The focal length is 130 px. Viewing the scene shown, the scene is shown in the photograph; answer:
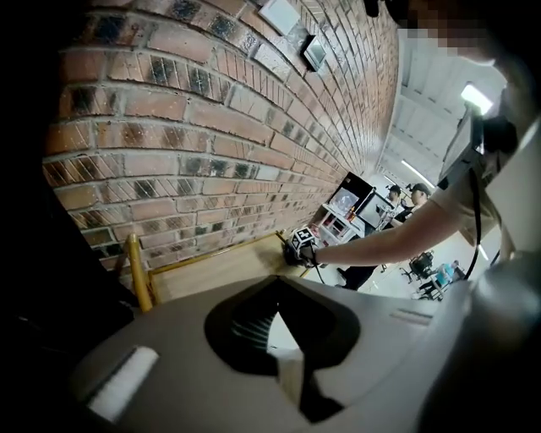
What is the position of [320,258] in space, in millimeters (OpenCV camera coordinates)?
(187, 164, 456)

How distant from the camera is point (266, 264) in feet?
1.802

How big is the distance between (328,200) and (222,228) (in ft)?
4.457

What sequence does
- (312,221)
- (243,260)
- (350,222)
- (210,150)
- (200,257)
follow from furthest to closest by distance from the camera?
(312,221) > (350,222) > (243,260) > (200,257) > (210,150)

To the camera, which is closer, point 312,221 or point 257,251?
point 257,251

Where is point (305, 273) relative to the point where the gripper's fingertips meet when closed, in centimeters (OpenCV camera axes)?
(16.1, 23.8, 48.5)

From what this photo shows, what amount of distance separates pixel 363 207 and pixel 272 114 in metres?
1.877

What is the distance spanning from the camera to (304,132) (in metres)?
0.429

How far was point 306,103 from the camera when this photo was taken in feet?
1.091

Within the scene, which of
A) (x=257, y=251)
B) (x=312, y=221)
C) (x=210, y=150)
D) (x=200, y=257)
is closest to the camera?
(x=210, y=150)

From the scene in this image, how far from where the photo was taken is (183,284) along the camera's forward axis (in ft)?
1.080

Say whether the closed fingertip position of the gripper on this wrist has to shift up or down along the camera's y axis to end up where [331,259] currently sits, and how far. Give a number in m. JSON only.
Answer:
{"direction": "down", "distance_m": 0.102}

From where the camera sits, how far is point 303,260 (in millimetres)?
531

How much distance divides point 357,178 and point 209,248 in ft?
5.169

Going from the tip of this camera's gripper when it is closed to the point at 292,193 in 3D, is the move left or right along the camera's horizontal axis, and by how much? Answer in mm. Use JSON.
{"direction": "right", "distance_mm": 114}

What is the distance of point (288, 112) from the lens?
0.322 m

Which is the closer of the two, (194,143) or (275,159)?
(194,143)

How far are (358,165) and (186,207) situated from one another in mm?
1966

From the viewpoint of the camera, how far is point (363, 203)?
160.6 cm

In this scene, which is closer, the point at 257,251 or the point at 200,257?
the point at 200,257

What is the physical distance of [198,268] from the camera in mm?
395

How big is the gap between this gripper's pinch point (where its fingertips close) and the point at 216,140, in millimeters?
305

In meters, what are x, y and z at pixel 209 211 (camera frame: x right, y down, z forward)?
(-0.206, -0.012, 0.397)

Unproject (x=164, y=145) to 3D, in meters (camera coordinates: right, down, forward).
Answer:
(-0.212, -0.138, 0.190)

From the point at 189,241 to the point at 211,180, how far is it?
0.824 feet

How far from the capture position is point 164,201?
26.4 cm

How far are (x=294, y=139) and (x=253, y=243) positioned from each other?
1.599ft
